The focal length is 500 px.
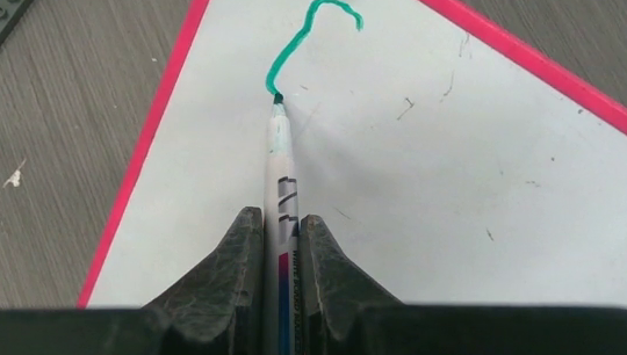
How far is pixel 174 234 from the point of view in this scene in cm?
22.0

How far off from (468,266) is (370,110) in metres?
0.07

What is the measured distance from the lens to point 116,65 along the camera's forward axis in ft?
1.19

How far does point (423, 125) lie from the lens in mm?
176

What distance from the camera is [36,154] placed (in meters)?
0.34

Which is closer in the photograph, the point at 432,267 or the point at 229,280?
the point at 229,280

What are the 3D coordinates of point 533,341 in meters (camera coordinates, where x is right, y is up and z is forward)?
(0.015, -0.011, 0.034)

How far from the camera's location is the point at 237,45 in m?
0.17

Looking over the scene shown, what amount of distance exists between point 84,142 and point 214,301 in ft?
1.00

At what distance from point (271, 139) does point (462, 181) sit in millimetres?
70

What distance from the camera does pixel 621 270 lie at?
17.6cm

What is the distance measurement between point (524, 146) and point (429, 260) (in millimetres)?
56

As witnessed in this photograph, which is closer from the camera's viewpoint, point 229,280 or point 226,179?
point 229,280

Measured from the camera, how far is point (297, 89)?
17.9 centimetres

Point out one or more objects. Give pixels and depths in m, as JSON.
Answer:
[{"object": "white marker", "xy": [281, 172], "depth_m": 0.151}]

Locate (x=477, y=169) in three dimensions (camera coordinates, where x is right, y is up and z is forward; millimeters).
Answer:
(57, 3, 177)

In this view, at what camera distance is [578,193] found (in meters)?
0.17

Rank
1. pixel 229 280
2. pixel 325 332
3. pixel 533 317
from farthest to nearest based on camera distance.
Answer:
pixel 229 280, pixel 325 332, pixel 533 317
